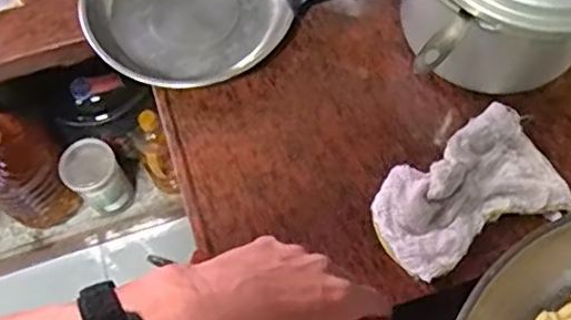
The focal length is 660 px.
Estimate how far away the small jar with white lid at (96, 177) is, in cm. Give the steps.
Edge pixels: (74, 142), (116, 213)
Physical size ≈ 16.8 cm
Size in the image = √((116 − 74)² + (213 − 142)²) = 82 px
Distance = focal length × physical size / size in the image = 660 × 16.8 / 82 = 135.2 cm
